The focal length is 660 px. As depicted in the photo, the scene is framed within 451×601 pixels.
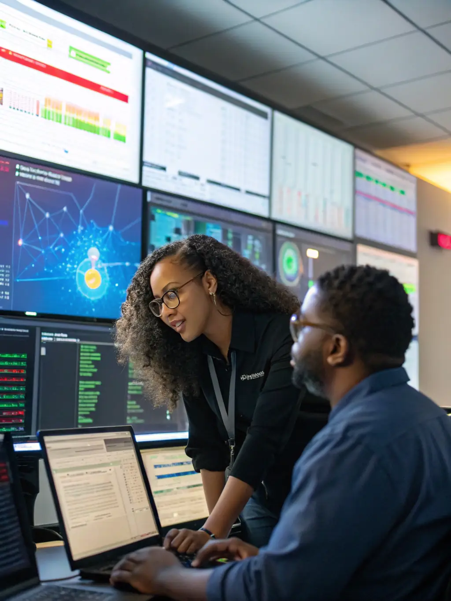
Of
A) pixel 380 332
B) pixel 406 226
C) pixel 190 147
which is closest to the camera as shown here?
pixel 380 332

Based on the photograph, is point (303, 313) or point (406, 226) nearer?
point (303, 313)

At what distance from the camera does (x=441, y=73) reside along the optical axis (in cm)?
358

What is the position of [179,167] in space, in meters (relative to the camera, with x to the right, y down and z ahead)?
(-0.21, -0.60, 2.97)

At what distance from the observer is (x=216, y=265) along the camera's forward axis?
1.82 metres

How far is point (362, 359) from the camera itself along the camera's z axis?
3.46ft

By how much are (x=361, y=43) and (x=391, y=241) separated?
160 centimetres

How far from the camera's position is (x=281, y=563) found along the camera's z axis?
0.91 metres

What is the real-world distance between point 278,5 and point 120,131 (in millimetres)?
909

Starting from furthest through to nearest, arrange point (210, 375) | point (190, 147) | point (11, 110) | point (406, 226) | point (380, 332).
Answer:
point (406, 226)
point (190, 147)
point (11, 110)
point (210, 375)
point (380, 332)

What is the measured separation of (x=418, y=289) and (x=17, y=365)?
3.31 meters

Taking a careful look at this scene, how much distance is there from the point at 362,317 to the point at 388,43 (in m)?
2.61

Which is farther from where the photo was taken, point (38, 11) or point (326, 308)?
point (38, 11)

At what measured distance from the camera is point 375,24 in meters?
3.05

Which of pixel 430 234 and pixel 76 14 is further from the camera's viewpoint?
pixel 430 234

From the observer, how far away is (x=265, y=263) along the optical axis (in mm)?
3396

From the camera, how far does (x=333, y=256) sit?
390 centimetres

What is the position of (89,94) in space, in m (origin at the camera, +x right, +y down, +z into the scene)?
(-0.53, -0.81, 2.60)

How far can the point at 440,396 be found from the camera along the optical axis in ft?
16.0

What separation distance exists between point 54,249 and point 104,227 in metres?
0.24

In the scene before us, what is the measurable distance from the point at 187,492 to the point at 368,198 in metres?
2.71

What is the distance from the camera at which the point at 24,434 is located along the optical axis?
2.26m

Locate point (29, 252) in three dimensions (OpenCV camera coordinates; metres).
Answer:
(-0.70, -0.17, 2.36)
